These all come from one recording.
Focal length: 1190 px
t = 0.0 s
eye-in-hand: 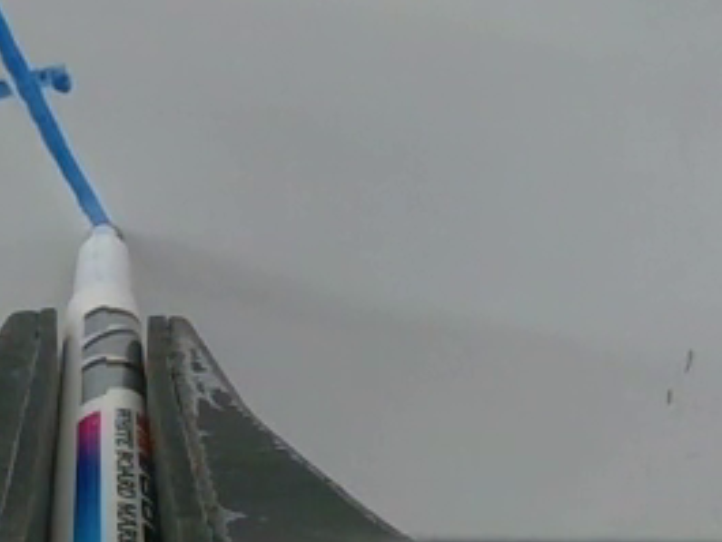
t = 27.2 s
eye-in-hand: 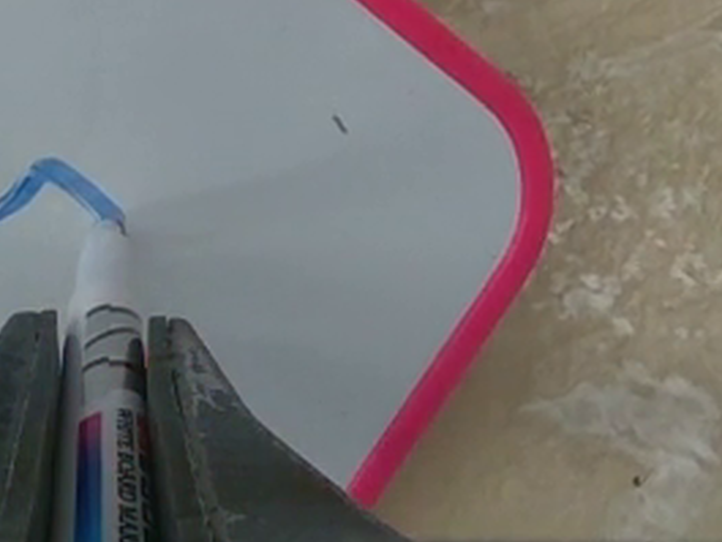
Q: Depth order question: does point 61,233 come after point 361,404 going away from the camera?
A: No
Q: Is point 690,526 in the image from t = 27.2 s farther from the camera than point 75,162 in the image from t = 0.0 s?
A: Yes
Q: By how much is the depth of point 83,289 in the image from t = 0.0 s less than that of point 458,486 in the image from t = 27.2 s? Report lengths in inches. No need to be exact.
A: 3 inches
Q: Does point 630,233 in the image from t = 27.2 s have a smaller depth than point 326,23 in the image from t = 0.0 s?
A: No
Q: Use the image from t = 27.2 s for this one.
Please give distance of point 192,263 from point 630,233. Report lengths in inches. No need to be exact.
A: 4 inches
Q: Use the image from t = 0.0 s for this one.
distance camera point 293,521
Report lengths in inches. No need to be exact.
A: 3 inches
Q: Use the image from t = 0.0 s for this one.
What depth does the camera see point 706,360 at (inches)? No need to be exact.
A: 9 inches
